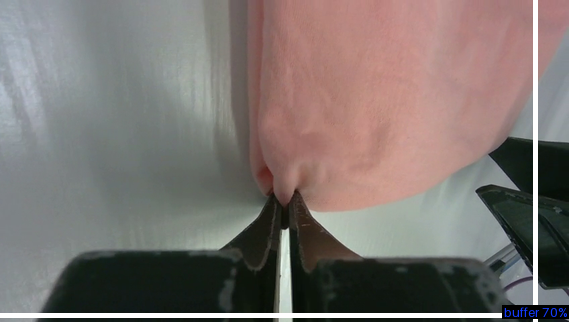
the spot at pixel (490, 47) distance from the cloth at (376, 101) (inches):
4.1
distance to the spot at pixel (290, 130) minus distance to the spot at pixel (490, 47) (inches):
-2.3
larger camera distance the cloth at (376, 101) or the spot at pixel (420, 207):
spot at pixel (420, 207)
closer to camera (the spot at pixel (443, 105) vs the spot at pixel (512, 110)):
spot at pixel (443, 105)
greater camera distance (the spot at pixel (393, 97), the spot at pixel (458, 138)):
spot at pixel (458, 138)
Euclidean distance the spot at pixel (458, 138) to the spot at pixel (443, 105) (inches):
1.5
